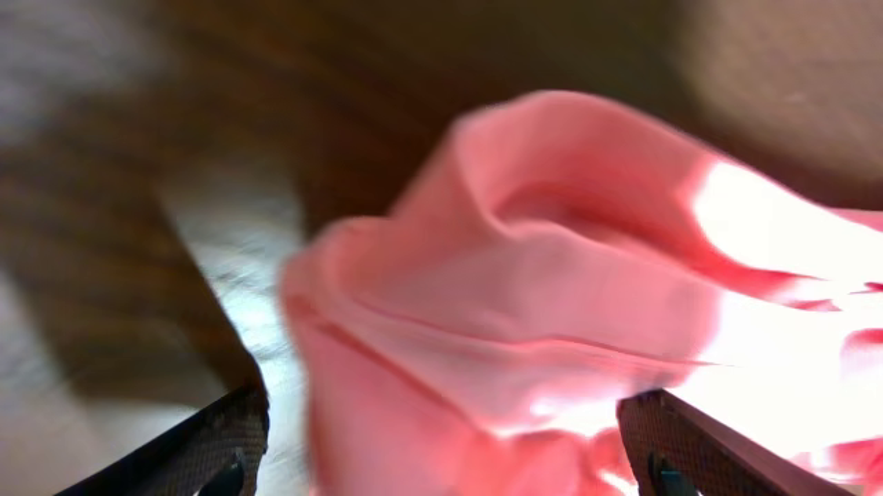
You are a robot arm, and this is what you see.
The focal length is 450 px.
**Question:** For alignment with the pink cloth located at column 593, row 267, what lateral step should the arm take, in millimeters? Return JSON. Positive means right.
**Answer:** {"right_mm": 32}

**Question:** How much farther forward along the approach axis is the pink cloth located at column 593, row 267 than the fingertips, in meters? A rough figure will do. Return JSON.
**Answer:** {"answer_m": 0.01}

